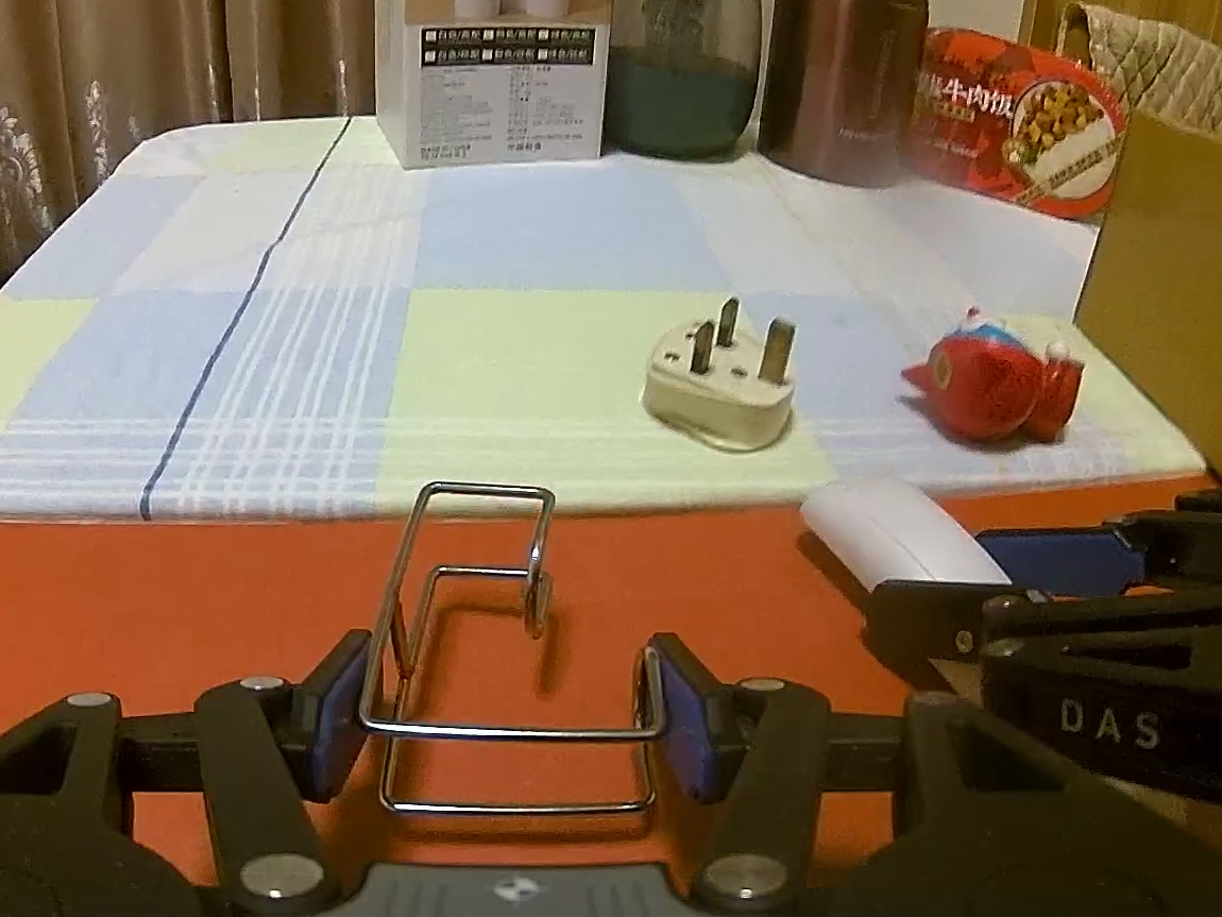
In the picture, is the white three-pin plug further left or further right than the white product box @ (490, 23)?
right
If the white product box @ (490, 23) stays put, which way does the dark green jar go to reach it, right or left?
left
Getting the red food pack to the white three-pin plug means moving it which way on screen, right or left?
left
What is the depth of the white product box @ (490, 23) relative to the white three-pin plug, as seen from the camera: farther or closer?
farther
Moving the checked cloth @ (324, 312) toward the dark green jar: is that a move to the left or to the right in this view?
right
right or left: where does the brown flask have to go to get to the checked cloth @ (324, 312)?
left
